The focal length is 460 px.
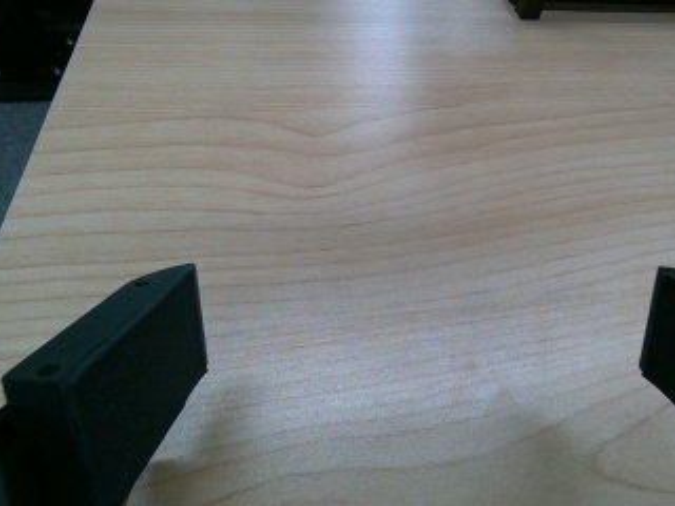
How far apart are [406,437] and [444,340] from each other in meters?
0.027

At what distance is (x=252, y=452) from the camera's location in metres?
0.104

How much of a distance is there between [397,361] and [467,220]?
0.053 meters

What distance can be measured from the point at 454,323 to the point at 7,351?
0.111 m

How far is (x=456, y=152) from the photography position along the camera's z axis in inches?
6.28

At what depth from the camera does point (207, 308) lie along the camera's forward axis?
0.125 meters

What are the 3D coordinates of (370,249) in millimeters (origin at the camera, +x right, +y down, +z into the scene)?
(10, -1, 135)

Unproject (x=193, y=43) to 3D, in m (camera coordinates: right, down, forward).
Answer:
(-0.060, -0.088, 0.197)

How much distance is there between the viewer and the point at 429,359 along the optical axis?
0.115 m

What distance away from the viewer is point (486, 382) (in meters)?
0.112

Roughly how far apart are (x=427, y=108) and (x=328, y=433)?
0.124 metres

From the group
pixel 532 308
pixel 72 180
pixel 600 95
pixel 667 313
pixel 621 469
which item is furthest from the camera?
pixel 600 95

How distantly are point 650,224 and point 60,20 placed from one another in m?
1.439

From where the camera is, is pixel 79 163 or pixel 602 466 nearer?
pixel 602 466

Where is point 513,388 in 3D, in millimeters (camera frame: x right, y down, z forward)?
(44, 34, 111)

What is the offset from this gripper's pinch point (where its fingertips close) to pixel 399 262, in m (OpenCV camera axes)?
(-0.002, -0.005, 0.021)

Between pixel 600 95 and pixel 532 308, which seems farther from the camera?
pixel 600 95

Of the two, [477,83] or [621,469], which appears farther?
[477,83]

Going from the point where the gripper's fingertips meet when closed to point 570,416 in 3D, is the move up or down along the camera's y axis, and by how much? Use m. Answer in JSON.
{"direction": "down", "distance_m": 0.032}

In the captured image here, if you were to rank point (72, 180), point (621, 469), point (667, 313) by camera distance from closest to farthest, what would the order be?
point (667, 313)
point (621, 469)
point (72, 180)

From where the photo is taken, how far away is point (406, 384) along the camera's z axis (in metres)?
0.112

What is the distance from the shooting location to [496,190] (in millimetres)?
149

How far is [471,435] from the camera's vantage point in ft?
0.343

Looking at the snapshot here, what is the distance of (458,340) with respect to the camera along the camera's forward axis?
118 mm

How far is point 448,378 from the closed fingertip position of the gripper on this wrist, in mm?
25

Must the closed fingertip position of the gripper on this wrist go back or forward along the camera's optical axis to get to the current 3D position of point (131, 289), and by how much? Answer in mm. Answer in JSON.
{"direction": "back", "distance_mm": 33}

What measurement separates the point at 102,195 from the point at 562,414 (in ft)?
0.475
